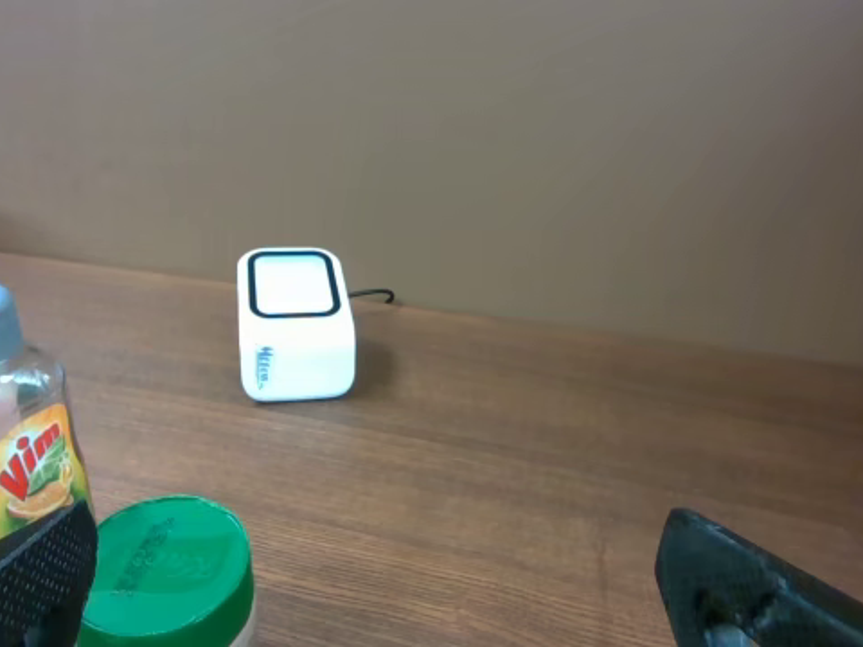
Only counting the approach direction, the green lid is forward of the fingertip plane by 74 mm.
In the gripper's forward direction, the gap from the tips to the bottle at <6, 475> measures 119 mm.
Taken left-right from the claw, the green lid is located 72 mm to the left.
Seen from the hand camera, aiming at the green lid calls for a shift down.
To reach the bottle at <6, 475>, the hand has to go left.
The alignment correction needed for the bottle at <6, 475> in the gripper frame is 154 mm to the left and 86 mm down.
